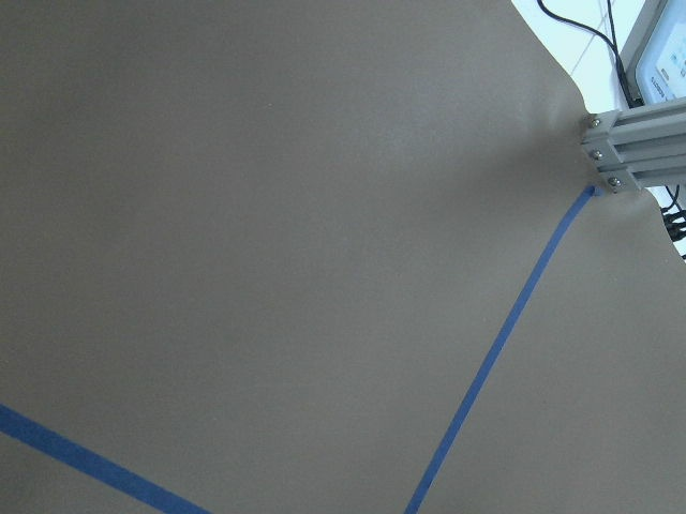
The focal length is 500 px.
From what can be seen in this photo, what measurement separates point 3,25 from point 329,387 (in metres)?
0.248

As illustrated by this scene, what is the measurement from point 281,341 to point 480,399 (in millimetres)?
167

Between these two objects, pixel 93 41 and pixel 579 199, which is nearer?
pixel 93 41

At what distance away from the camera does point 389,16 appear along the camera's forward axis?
31.8 centimetres

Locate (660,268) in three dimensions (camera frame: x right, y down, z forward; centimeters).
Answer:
(30.1, 0.9, 47.0)

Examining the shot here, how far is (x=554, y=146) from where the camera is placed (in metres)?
0.393

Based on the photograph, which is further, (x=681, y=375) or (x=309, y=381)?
(x=681, y=375)

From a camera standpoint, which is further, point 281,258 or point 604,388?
point 604,388

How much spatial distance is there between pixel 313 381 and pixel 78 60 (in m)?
0.210

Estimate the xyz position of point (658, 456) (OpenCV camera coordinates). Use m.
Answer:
(0.306, 0.192, 0.480)

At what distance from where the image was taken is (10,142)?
0.223 meters

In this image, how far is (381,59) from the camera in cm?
31.6

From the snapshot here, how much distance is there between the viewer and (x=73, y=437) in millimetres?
239

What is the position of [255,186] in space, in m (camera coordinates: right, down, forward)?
(-0.049, -0.041, 0.279)

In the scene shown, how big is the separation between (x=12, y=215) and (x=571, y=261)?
386 millimetres

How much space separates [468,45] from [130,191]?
248 mm

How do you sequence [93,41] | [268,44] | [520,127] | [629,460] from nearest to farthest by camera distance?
1. [93,41]
2. [268,44]
3. [520,127]
4. [629,460]

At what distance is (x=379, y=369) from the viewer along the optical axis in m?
0.323

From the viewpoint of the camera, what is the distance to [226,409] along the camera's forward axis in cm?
27.5

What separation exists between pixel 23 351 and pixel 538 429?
1.179ft

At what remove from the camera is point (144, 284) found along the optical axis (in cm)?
25.3

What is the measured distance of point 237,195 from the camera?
0.275 meters

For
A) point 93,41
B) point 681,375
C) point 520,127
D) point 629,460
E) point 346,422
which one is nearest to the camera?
point 93,41
